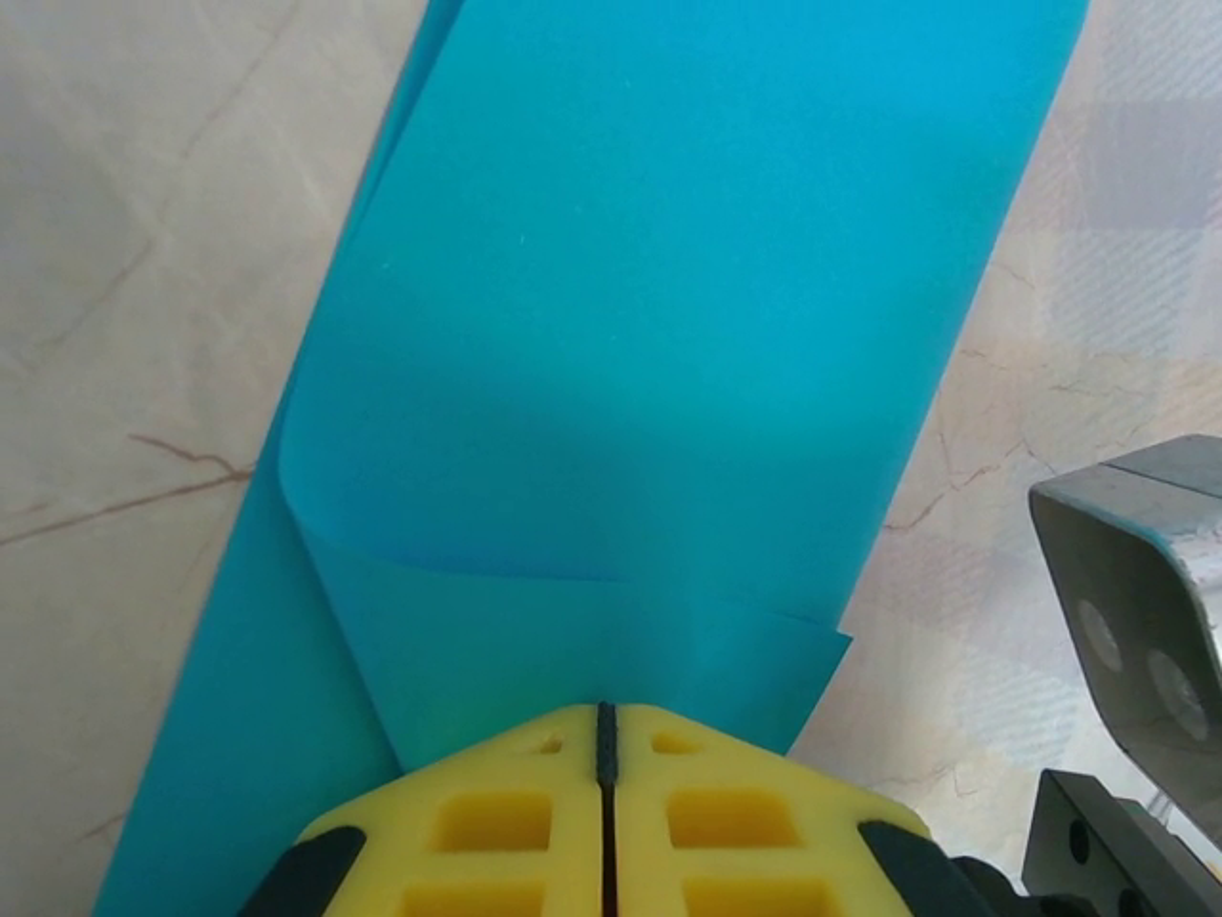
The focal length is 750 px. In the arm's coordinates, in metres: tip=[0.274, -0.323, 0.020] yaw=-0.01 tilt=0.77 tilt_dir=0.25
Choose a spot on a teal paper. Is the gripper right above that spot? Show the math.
Teal paper: at (663, 249)
Where the gripper would land: (593, 735)
Error right in the picture ≈ 0.009 m
Error up in the picture ≈ 0.059 m
Picture right, in the arm's axes = (cos(yaw), sin(yaw)) = (cos(-0.01), sin(-0.01)) = (1.000, -0.010)
Picture up, in the arm's axes = (-sin(yaw), cos(yaw)) = (0.010, 1.000)
Move = error right × picture right + error up × picture up = 0.009 × (1.000, -0.010) + 0.059 × (0.010, 1.000) = (0.010, 0.059) m
Target = tip + move = (0.274, -0.323) + (0.010, 0.059) = (0.284, -0.264) m
Distance to move = √(0.010² + 0.059²) = 0.060 m
Lined up (within 0.02 m)? 0.060 ≥ 0.02, so no
